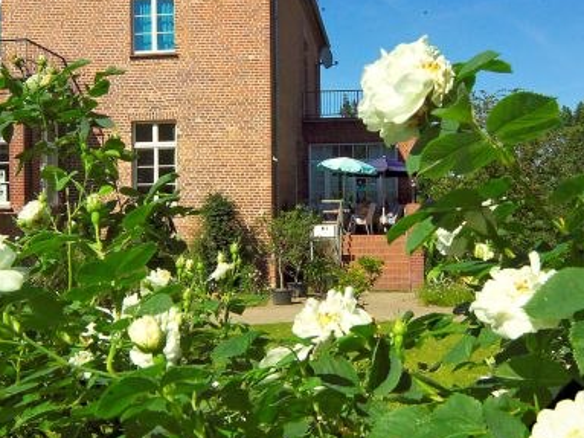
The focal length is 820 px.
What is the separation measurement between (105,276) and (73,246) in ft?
2.08

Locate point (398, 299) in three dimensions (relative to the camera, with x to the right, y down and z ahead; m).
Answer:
(1.97, 1.50, 15.39)

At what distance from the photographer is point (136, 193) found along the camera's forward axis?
2162 millimetres

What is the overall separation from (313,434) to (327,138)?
20868 millimetres

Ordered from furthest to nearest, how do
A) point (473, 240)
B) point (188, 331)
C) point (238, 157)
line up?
point (238, 157), point (188, 331), point (473, 240)

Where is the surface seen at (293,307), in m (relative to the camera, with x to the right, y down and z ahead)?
(0.02, 1.59, 14.80)

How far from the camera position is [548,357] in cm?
91

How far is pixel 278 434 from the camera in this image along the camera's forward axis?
3.54 ft

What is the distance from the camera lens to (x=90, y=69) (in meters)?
18.3

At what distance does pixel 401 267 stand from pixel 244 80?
517 centimetres

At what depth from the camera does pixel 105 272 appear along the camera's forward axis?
1.01m

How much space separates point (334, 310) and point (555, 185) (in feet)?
1.32

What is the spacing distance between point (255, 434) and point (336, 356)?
15 cm

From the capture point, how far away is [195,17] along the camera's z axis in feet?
57.1

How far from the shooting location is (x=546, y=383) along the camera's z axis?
89 centimetres

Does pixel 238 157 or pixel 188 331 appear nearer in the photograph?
pixel 188 331

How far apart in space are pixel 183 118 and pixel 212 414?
16.6 meters

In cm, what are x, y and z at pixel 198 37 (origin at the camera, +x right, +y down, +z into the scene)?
(-199, -385, 1741)

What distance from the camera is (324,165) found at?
1976 centimetres

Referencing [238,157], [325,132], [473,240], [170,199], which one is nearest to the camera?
[473,240]

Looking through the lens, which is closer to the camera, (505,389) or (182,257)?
(505,389)

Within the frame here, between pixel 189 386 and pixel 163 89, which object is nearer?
pixel 189 386

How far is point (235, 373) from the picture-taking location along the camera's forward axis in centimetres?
124
